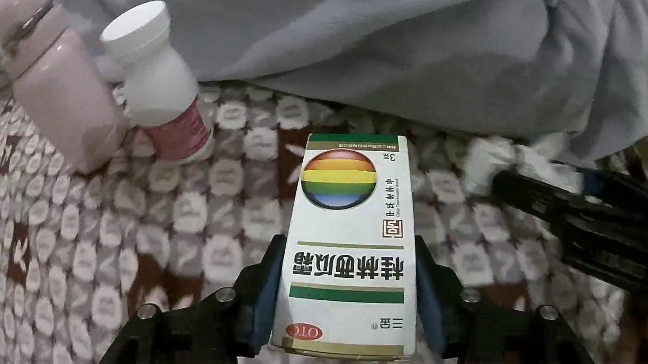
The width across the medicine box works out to 4.9 centimetres.
